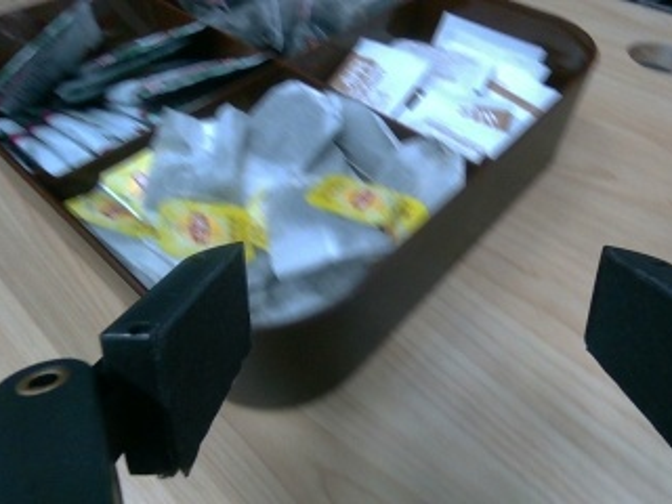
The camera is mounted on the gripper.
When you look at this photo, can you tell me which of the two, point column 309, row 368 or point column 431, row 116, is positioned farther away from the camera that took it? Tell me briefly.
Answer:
point column 431, row 116
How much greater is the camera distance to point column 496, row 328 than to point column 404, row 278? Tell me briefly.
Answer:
Around 30 mm deeper.
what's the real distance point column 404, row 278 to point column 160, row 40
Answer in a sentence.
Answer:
I get 188 mm.
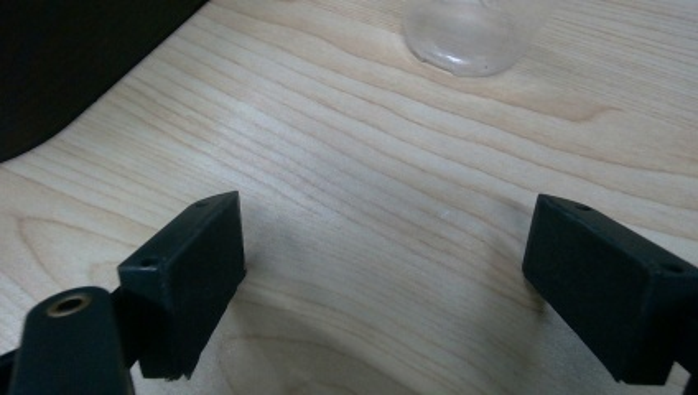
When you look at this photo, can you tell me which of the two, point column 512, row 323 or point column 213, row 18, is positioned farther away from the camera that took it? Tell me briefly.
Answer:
point column 213, row 18
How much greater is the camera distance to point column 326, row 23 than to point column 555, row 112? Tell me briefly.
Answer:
Around 23 mm deeper.
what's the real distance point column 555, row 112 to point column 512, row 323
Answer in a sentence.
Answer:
I get 77 mm.
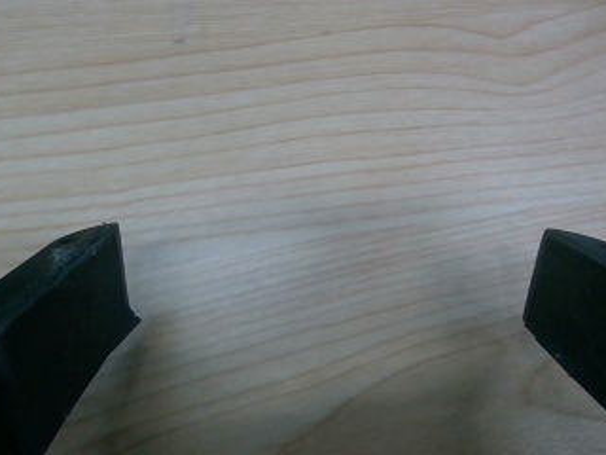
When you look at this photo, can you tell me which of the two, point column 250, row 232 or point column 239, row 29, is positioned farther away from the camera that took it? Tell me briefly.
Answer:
point column 239, row 29
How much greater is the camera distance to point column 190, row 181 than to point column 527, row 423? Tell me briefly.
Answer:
Around 29 mm deeper.
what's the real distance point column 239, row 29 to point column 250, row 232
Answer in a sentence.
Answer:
I get 88 mm.
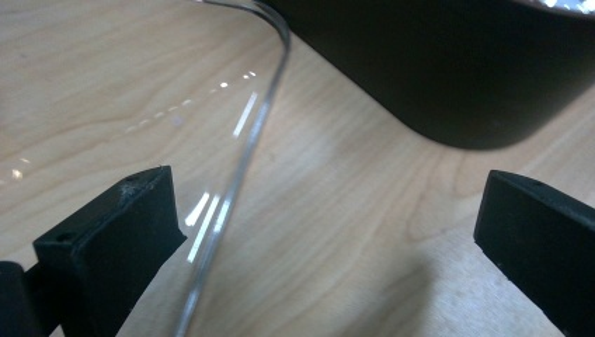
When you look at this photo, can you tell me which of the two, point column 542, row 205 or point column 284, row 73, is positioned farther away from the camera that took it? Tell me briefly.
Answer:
point column 284, row 73
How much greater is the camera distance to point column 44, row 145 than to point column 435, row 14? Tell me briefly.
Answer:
Around 31 mm deeper.
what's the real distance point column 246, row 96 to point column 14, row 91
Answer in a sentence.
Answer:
I get 109 mm.
